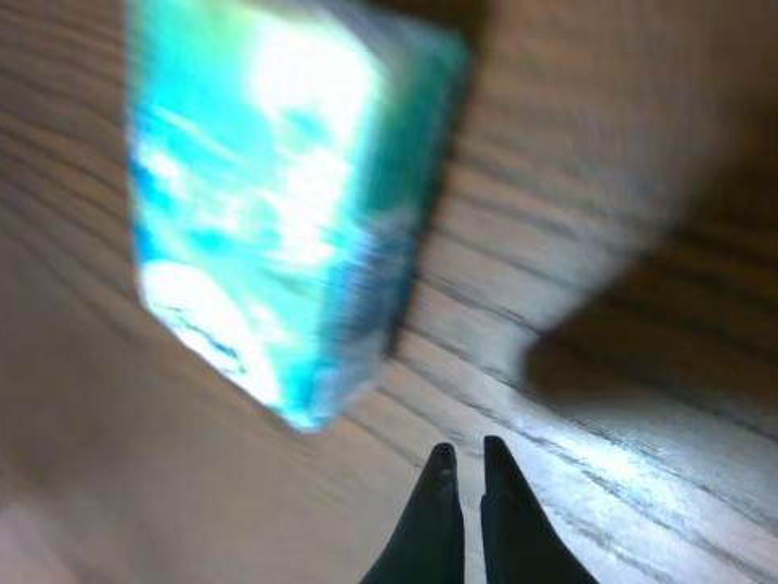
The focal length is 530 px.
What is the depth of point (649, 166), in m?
0.08
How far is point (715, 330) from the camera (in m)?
0.08
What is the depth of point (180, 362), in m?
0.17
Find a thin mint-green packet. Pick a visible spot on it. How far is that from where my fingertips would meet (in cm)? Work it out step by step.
Where the fingertips would meet: pixel (453, 482), depth ≈ 9.5 cm
Thin mint-green packet: pixel (290, 96), depth ≈ 7.7 cm
Forward = object depth − fingertip depth = 7.7 − 9.5 = -1.8 cm
Right of the fingertips ≈ -2.4 cm
Down from the fingertips ≈ -6.3 cm
Distance = √(forward² + right² + down²) = √((-1.8)² + (-2.4)² + (-6.3)²) = 7.0 cm
